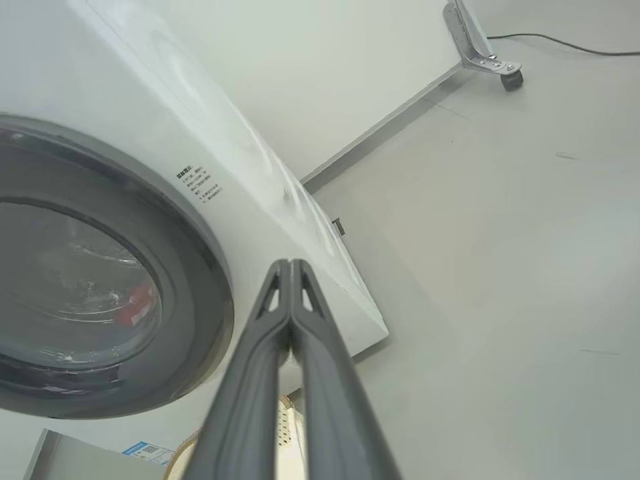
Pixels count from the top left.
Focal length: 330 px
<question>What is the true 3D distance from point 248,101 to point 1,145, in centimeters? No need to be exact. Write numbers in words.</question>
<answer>sixty-seven centimetres</answer>
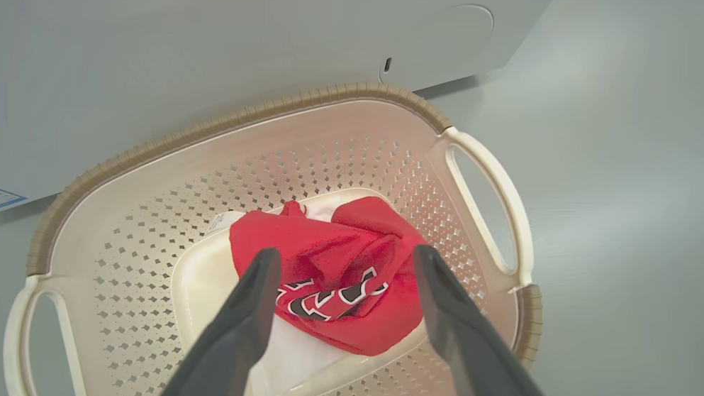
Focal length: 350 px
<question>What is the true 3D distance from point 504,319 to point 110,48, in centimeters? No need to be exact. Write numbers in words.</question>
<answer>twenty-eight centimetres</answer>
